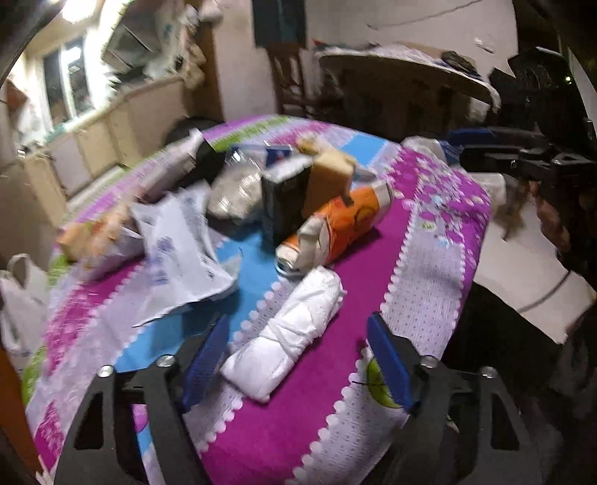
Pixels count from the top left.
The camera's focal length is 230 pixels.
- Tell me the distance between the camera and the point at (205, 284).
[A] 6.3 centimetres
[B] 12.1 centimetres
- B
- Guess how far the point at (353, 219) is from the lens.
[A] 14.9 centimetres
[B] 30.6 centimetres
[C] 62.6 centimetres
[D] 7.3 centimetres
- A
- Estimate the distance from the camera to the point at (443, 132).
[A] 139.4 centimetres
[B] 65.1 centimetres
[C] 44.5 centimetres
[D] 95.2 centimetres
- A
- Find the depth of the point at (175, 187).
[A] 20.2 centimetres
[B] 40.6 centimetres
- A
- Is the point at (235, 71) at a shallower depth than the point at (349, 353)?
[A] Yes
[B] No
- B
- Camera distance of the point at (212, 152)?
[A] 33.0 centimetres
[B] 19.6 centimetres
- B
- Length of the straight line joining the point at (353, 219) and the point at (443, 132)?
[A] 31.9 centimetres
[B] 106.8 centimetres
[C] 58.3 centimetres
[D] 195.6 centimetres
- D
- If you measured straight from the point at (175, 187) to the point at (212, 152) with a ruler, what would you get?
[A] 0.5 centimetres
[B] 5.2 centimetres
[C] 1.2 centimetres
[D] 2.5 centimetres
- B
